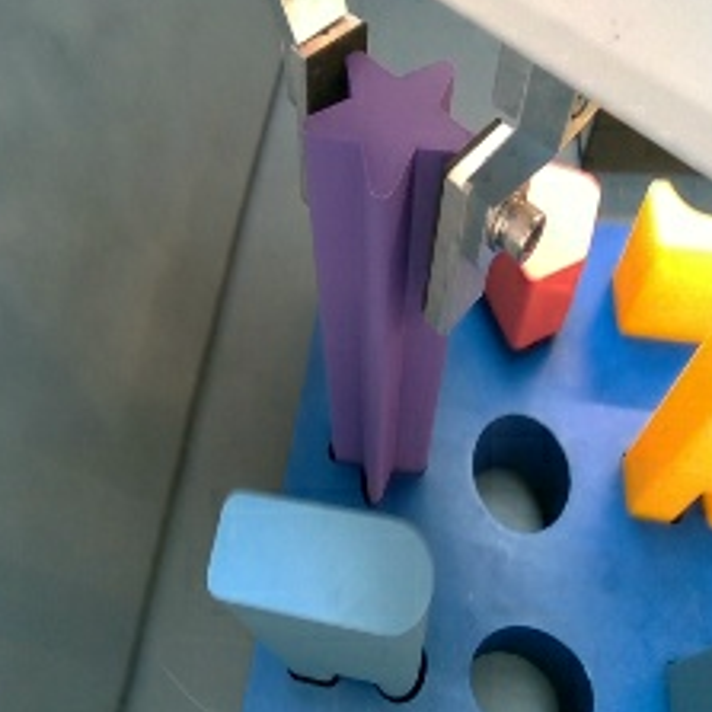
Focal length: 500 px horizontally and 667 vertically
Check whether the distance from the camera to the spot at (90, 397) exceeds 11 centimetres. yes
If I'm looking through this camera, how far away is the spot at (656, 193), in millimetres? 219
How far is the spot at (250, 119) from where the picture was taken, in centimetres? 38.8
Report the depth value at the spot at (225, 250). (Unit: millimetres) 343
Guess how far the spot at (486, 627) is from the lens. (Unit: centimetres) 19.9
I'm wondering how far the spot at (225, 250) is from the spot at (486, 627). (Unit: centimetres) 24.3
